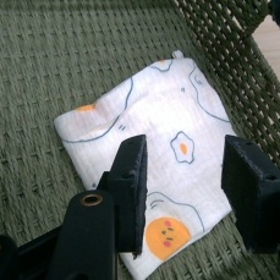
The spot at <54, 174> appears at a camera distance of 21.5 cm.
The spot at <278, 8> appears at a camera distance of 18.7 cm.
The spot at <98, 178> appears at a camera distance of 20.7 cm.
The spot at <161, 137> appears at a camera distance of 22.9 cm.
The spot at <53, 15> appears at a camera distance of 28.5 cm.
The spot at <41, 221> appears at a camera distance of 19.7 cm.
